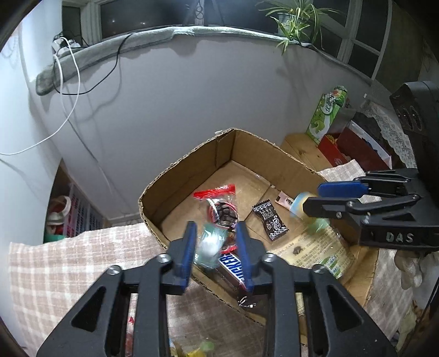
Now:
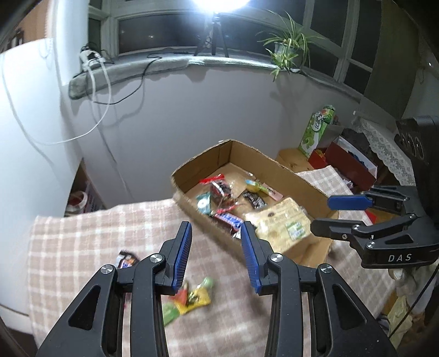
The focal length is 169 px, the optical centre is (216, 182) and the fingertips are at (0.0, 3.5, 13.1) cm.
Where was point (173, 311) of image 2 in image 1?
out of view
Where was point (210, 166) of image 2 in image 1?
[205, 169]
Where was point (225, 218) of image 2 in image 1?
[229, 262]
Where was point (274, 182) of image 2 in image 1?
[292, 187]
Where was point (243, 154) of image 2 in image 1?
[251, 148]
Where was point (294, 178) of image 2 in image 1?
[317, 179]
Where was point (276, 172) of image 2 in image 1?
[296, 174]
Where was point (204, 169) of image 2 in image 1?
[196, 175]
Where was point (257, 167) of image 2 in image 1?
[271, 167]
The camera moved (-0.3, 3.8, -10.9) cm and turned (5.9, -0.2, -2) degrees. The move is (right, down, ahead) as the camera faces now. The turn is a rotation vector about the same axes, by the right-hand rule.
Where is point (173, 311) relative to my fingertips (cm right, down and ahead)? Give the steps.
In image 1: out of view, so can't triangulate
Estimated depth ≈ 17.1 cm
Right of the camera ≈ -5.7 cm
Down from the camera ≈ 17.2 cm
Offset = (right, down, depth) - fingertips = (-5.7, 17.2, 17.1) - (0.0, 3.5, 13.1) = (-5.7, 13.7, 4.0) cm
If I closed now, would that point be between the fingertips? no
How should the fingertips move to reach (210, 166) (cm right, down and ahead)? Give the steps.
In image 1: (205, 169)
Lens distortion: small
With the camera's turn undone = (205, 169) rotated by (-5.9, 0.2, 2) degrees = (206, 186)
Shift in y = 186 - 166 = 20 px
Pixels from centre = 186 - 182 = 4 px
Depth = (focal length * move down - pixels from centre * move ahead) / shift = (169 * 3.8 - 4 * (-10.9)) / 20 = (642.2 - (-43.6)) / 20 = 685.8 / 20 = 34.3 cm
Right of the camera = (x - centre x) * depth / focal length = (210 - 216) * 34.3 / 169 = -1.2 cm
Down from the camera = (y - centre y) * depth / focal length = (166 - 182) * 34.3 / 169 = -3.2 cm
Offset = (right, down, depth) - fingertips = (-1.2, -3.2, 34.3) - (0.0, 3.5, 13.1) = (-1.2, -6.7, 21.2) cm
If I closed now, would that point be between the fingertips? no
